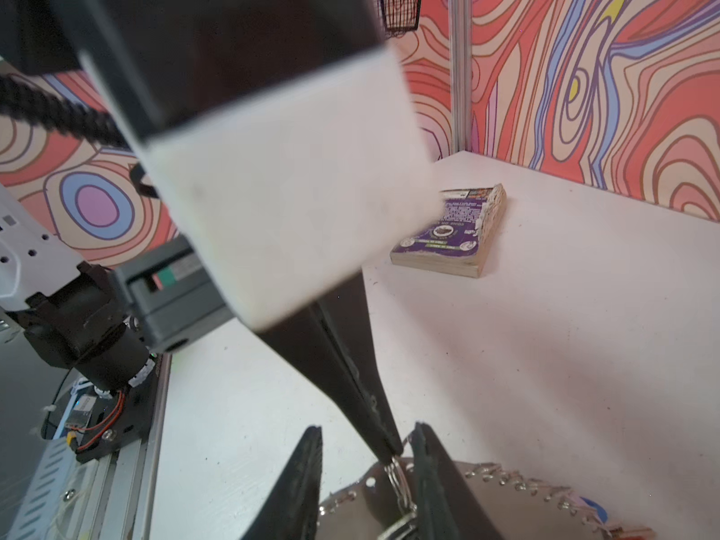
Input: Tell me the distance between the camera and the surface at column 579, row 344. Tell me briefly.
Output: 298 millimetres from the camera.
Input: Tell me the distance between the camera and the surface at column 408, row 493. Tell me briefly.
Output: 120 millimetres from the camera.
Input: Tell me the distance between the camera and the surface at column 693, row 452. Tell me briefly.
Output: 216 millimetres from the camera.
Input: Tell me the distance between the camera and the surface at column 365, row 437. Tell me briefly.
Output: 111 millimetres from the camera.
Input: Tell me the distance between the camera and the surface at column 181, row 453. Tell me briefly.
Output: 305 millimetres from the camera.
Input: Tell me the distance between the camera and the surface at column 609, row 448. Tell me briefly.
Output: 229 millimetres from the camera.
